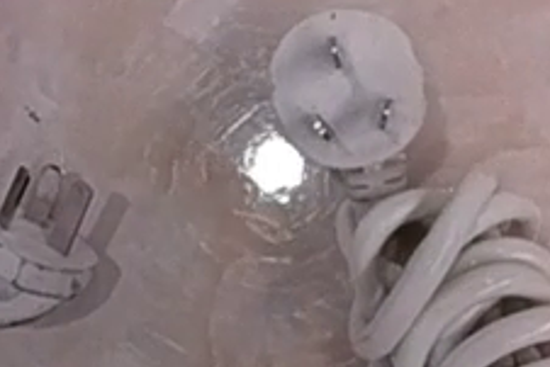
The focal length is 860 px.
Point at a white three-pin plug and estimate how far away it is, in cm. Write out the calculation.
Location: (346, 98)
Endpoints: (273, 103), (424, 103)
Apparent size = 424 - 273 = 151 px
Real size ~ 3.2 cm
Depth = focal length * real size / apparent size = 860 * 3.2 / 151 = 18.2 cm
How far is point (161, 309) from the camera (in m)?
0.231
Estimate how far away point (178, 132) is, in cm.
22.8
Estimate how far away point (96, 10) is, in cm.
22.9
